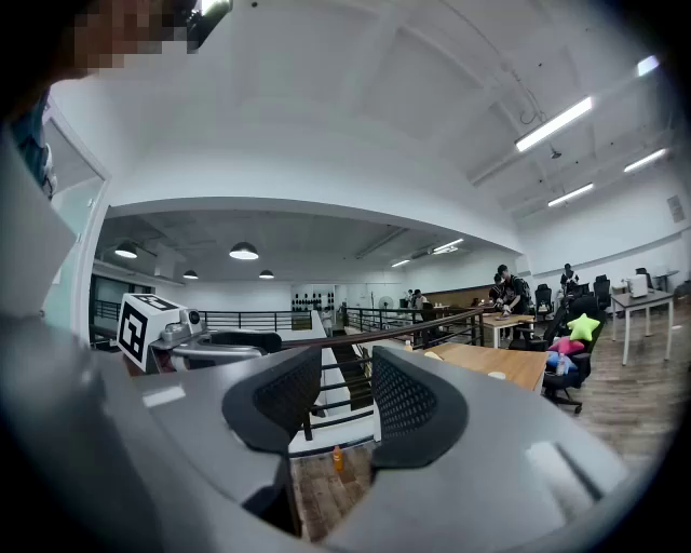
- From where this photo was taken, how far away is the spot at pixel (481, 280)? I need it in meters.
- The depth is 5.138 m.
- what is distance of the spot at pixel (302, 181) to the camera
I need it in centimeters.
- Its depth is about 141.9 cm.
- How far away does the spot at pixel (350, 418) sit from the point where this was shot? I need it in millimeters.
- I'd estimate 1157 mm.
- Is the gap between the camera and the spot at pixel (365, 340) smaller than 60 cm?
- no
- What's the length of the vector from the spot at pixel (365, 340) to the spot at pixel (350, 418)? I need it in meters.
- Best guess: 0.731 m.
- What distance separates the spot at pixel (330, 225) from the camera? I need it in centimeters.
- 490.4 cm, roughly.
